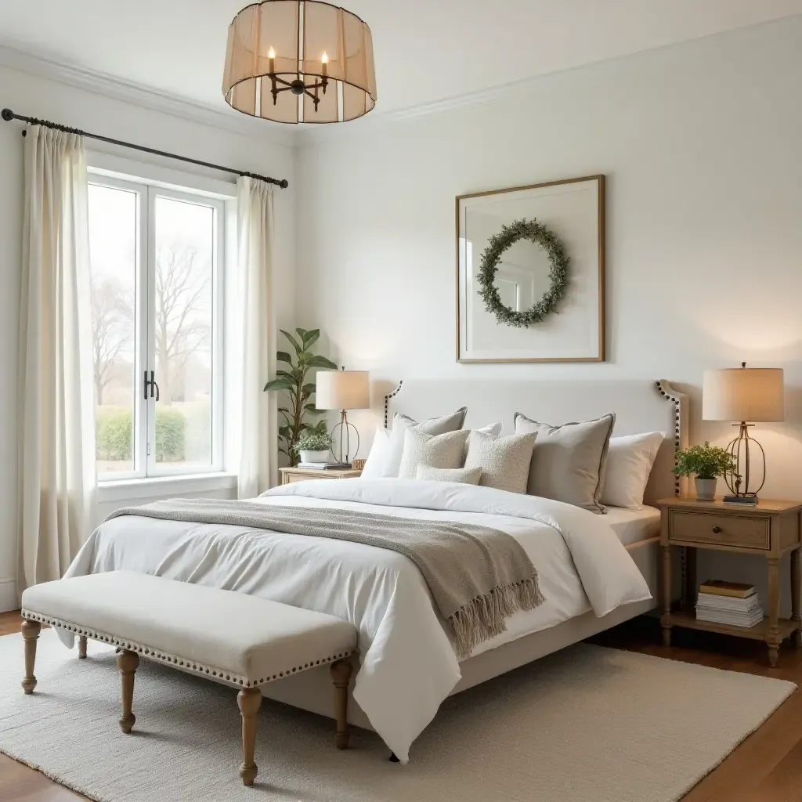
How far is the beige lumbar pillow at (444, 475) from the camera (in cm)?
439.3
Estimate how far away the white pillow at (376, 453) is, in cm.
518.8
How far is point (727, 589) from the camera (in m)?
4.168
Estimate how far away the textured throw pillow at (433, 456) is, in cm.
467.6
